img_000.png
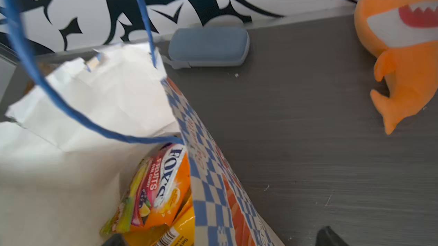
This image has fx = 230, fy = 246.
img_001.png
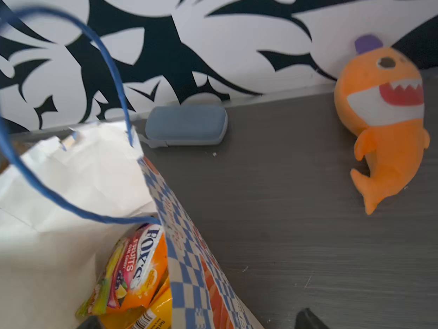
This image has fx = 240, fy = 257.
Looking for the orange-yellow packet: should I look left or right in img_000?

left

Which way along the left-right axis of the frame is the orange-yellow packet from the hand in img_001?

left

